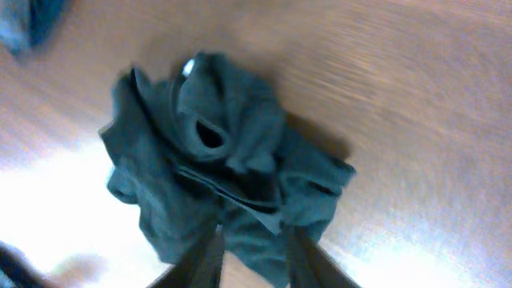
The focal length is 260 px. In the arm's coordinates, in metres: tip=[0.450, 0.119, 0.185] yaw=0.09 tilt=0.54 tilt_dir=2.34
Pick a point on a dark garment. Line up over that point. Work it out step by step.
Dark garment: pixel (216, 166)
Going straight down, the gripper lands at: (314, 179)
Error right in the image ≈ -0.072 m
Error up in the image ≈ 0.013 m
Image right, in the arm's axes = (cos(yaw), sin(yaw)) = (cos(0.09), sin(0.09)) = (0.996, 0.090)
Image up, in the arm's axes = (-sin(yaw), cos(yaw)) = (-0.090, 0.996)
Move = error right × image right + error up × image up = -0.072 × (0.996, 0.090) + 0.013 × (-0.090, 0.996) = (-0.073, 0.006) m
Goal = tip + move = (0.450, 0.119) + (-0.073, 0.006) = (0.377, 0.125) m
Distance to move = √((-0.073)² + 0.006²) = 0.073 m
Lined up already (within 0.02 m)? 0.073 ≥ 0.02, so no
